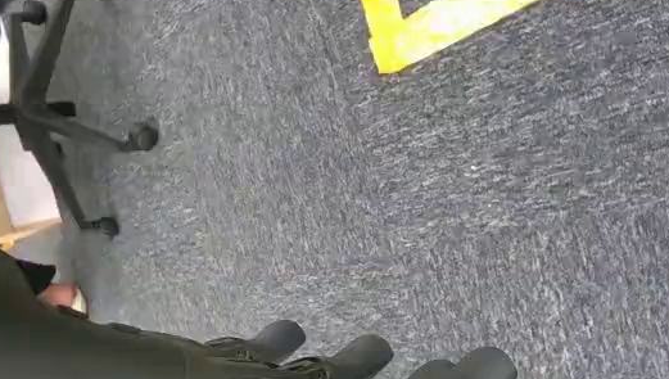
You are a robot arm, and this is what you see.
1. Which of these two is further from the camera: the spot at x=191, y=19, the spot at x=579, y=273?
Looks like the spot at x=191, y=19.
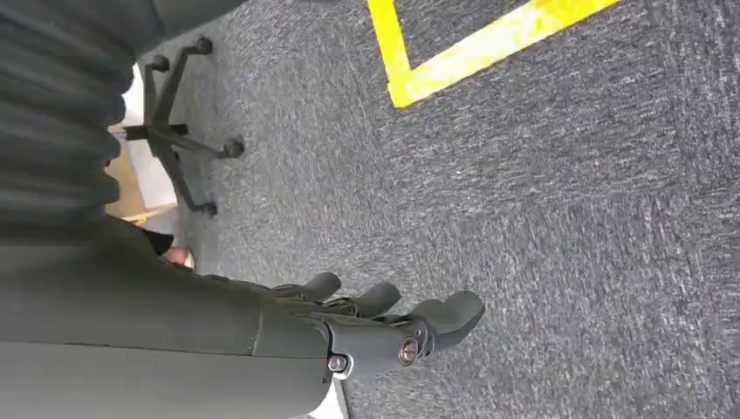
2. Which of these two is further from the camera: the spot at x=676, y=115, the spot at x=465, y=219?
Looks like the spot at x=465, y=219.
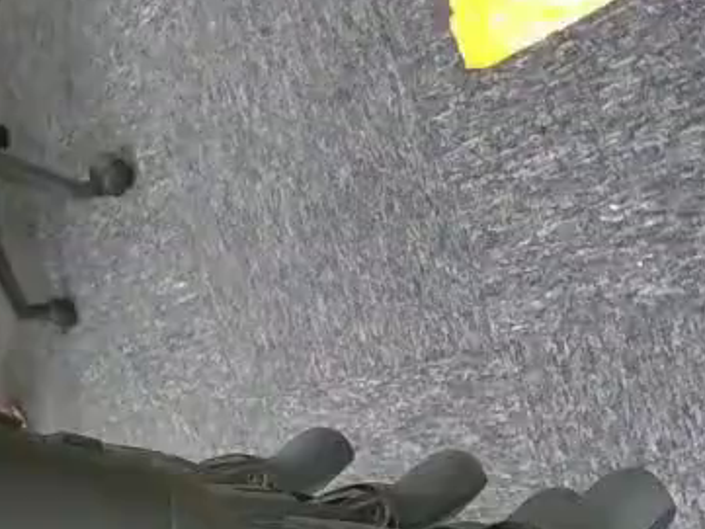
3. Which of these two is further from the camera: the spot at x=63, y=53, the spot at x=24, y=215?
Looks like the spot at x=24, y=215.
